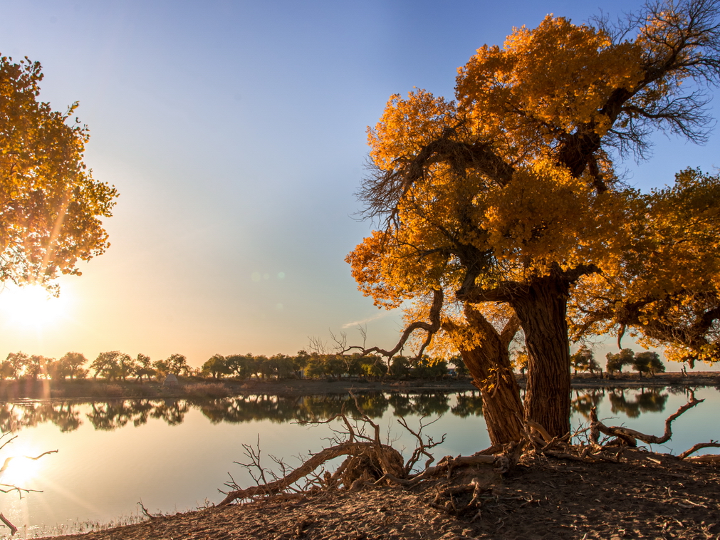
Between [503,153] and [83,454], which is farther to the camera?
[83,454]

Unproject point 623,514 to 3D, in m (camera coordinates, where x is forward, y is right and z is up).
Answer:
(3.61, 2.16, -2.01)

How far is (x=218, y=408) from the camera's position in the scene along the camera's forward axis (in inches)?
1771

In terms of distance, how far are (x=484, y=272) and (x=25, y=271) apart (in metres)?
8.53

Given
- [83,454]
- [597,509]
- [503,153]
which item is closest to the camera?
[597,509]

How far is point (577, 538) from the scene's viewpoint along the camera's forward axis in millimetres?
3220

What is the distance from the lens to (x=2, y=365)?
69.4m

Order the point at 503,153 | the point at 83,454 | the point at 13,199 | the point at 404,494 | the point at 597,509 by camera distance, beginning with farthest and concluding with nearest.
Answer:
the point at 83,454 → the point at 503,153 → the point at 13,199 → the point at 404,494 → the point at 597,509

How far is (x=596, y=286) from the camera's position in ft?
30.1

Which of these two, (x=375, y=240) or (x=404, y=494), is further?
(x=375, y=240)

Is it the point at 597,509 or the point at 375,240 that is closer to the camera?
the point at 597,509

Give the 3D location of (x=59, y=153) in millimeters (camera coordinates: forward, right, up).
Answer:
(7219, -5251, 2035)

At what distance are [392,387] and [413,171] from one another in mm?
65086

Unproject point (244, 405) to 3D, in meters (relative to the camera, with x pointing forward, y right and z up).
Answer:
(49.50, -13.57, -15.84)

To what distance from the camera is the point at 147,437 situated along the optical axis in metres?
25.7

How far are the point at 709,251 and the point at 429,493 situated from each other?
5.89m

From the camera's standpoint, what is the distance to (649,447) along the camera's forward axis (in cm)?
596

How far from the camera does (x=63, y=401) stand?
163ft

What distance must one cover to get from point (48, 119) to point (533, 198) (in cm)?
818

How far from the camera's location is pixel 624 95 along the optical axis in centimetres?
854

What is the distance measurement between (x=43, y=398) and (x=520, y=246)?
206 feet

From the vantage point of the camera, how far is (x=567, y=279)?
8.25 metres

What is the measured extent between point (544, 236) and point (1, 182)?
855 centimetres
